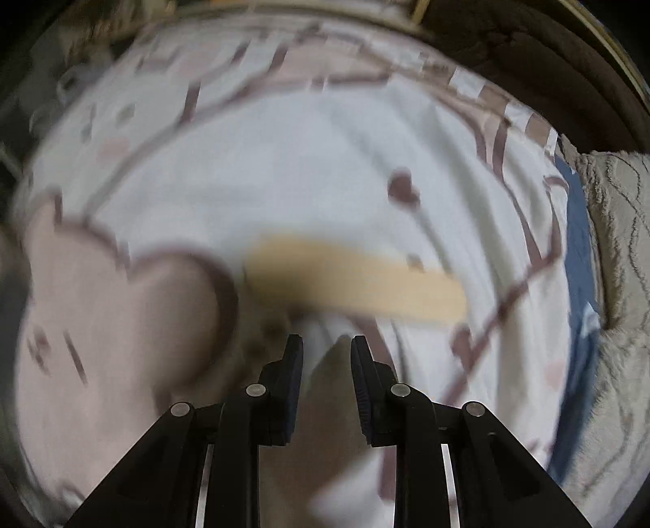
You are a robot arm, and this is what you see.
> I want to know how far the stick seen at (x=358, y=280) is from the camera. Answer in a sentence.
The distance from the camera to the stick seen at (x=358, y=280) is 144 millimeters.
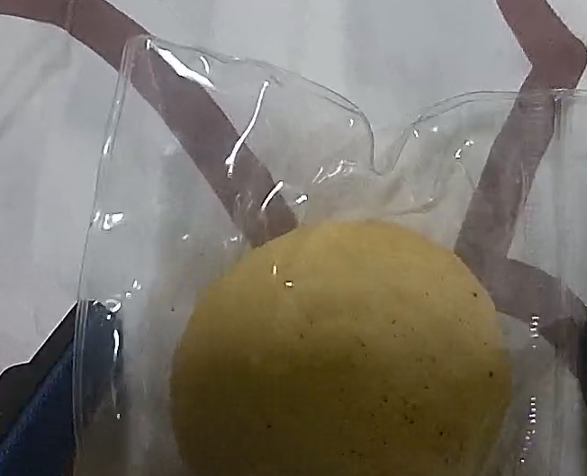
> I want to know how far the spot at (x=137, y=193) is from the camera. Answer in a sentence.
The distance from the camera to the spot at (x=137, y=193) is 123 millimeters.
